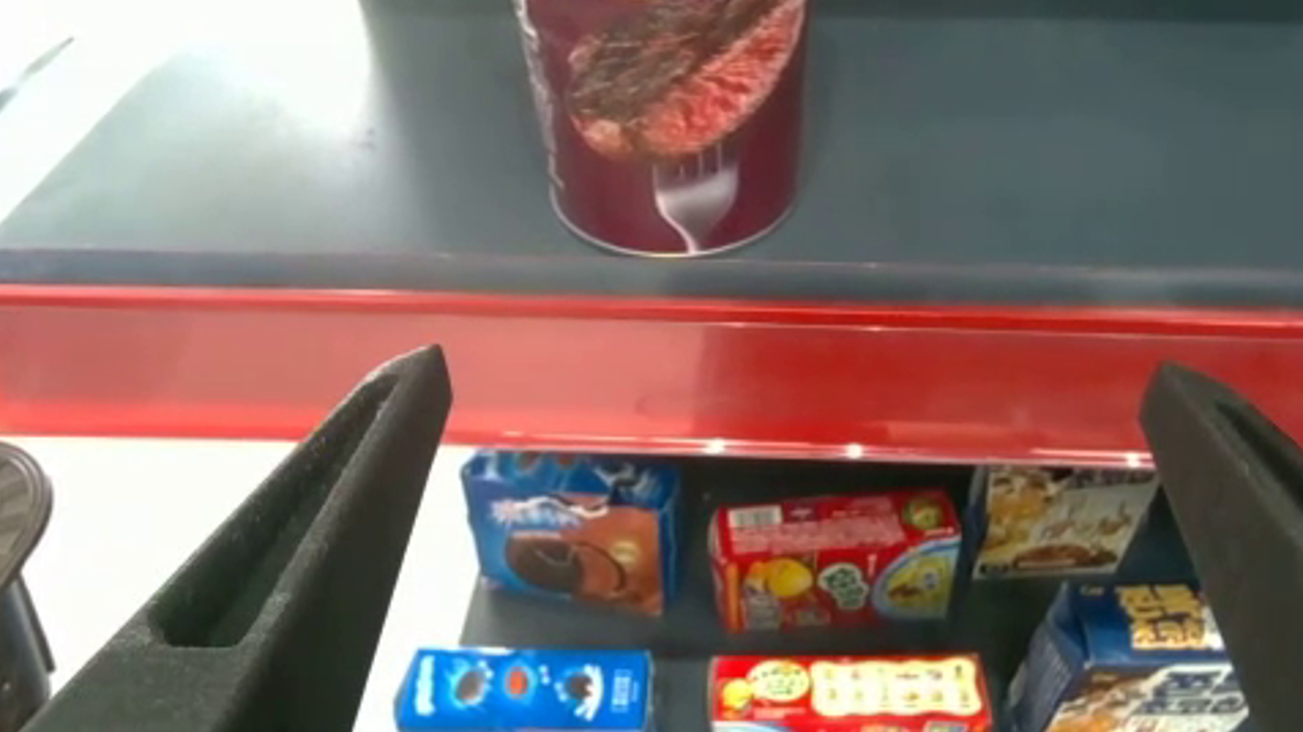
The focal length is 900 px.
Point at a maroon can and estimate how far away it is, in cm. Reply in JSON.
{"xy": [659, 15], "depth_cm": 17.2}
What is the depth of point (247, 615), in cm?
8.3
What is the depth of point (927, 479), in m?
0.549
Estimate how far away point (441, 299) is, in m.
0.209
